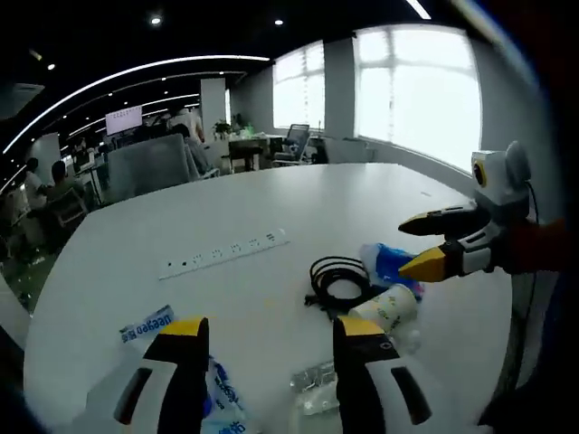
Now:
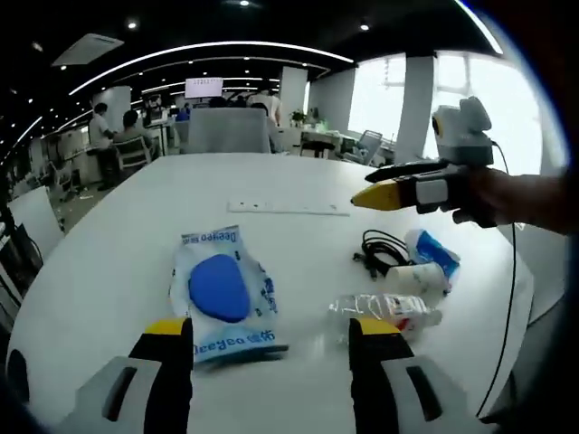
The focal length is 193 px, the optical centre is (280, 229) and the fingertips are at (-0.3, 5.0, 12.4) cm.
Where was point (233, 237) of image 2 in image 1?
[168, 319]
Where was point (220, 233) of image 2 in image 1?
[153, 321]
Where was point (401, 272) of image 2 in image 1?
[363, 314]
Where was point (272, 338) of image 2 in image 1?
[243, 429]
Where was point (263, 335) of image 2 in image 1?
[233, 426]
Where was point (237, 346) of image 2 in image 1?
out of view
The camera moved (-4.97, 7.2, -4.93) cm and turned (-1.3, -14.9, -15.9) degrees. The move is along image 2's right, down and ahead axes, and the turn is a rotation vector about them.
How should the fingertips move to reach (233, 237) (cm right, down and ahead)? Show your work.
Match in image 1: (168, 319)
Lens distortion: too large to triangulate
Estimated depth: about 31.7 cm
Right of the camera: about -7.9 cm
Down from the camera: about 1.4 cm
From the fingertips = (right, down, depth) - fingertips = (-7.9, 1.4, 31.7) - (-0.3, 5.0, 12.4) = (-7.6, -3.6, 19.3) cm
Between the fingers? no
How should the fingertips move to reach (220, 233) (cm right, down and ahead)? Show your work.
Match in image 1: (153, 321)
Lens distortion: too large to triangulate
Estimated depth: about 31.7 cm
Right of the camera: about -10.3 cm
Down from the camera: about 0.8 cm
From the fingertips = (right, down, depth) - fingertips = (-10.3, 0.8, 31.7) - (-0.3, 5.0, 12.4) = (-10.0, -4.2, 19.3) cm
Between the fingers? no
